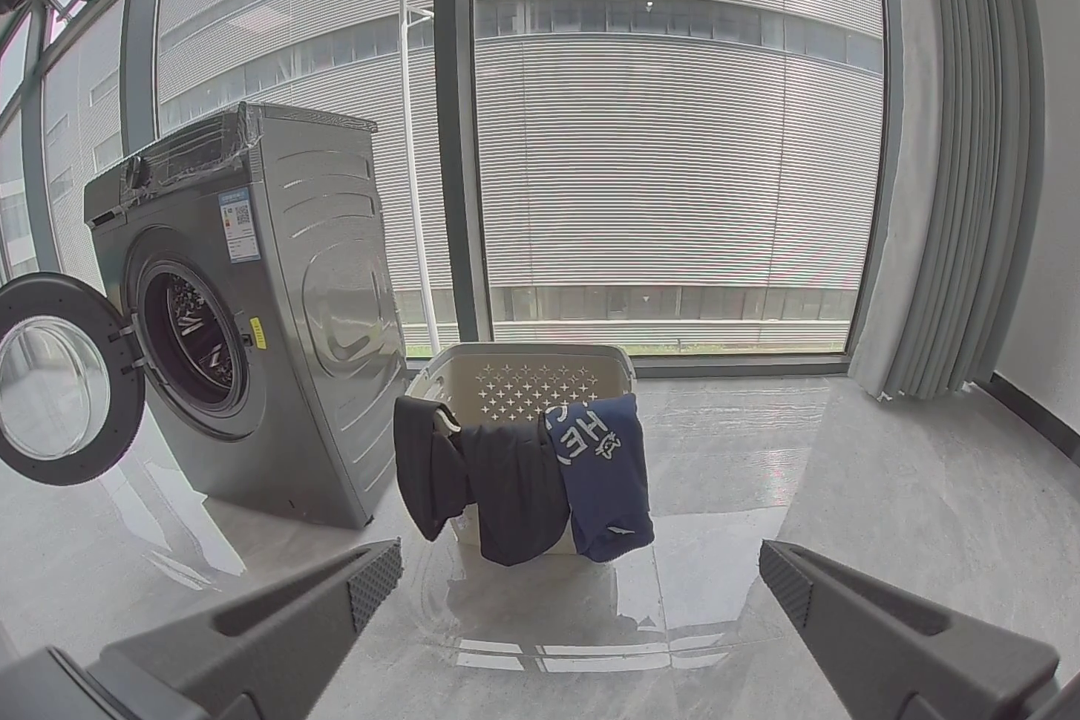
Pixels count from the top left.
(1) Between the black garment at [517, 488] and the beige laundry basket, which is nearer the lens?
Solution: Looks like the black garment.
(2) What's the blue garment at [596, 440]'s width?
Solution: It measures about 121 millimetres.
